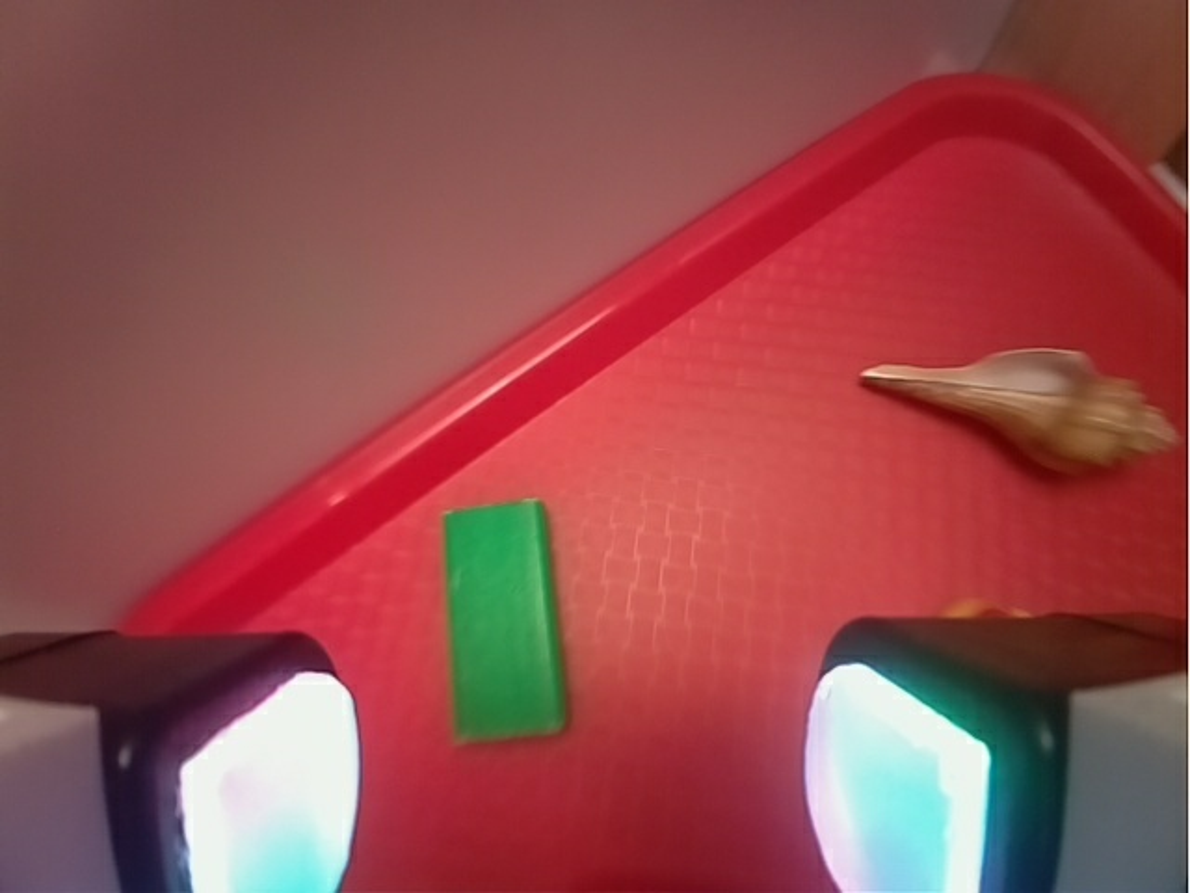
(1) Ignore everything else; how wide is the green block? Use mm.
Solution: 31 mm.
(2) how long is the green block
Use mm.
Solution: 64 mm.
